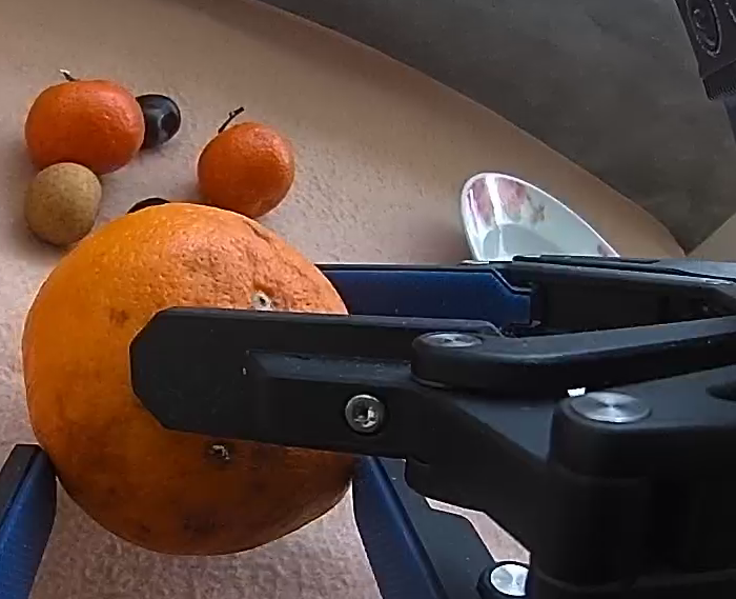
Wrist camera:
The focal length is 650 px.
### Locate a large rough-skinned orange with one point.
(86, 361)

